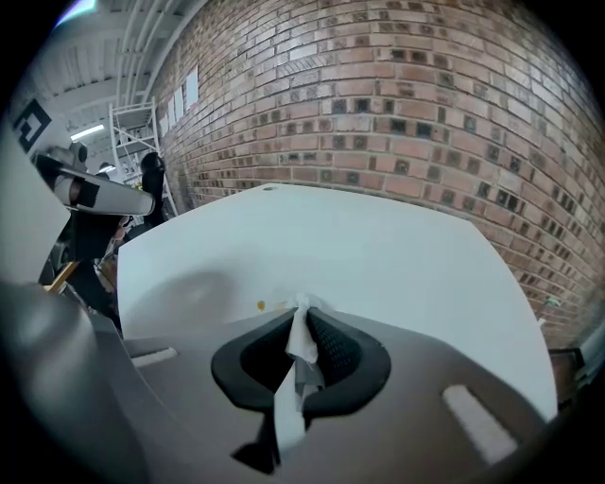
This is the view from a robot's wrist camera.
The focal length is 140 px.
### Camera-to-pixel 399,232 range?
24 centimetres

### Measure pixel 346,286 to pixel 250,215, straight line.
26 centimetres

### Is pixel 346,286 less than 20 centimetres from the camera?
Yes

